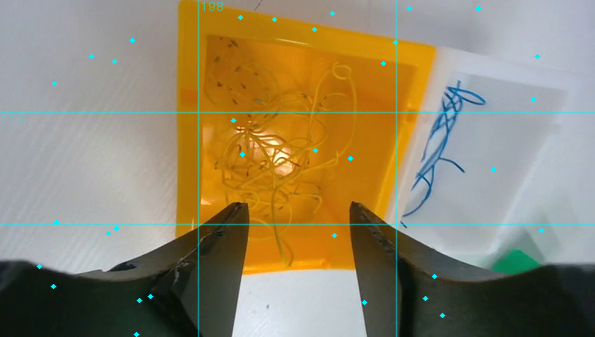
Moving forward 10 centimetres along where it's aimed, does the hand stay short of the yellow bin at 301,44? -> no
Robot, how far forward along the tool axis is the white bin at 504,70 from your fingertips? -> about 6.9 centimetres
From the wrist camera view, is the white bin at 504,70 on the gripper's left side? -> no
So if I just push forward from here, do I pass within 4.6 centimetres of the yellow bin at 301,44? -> no
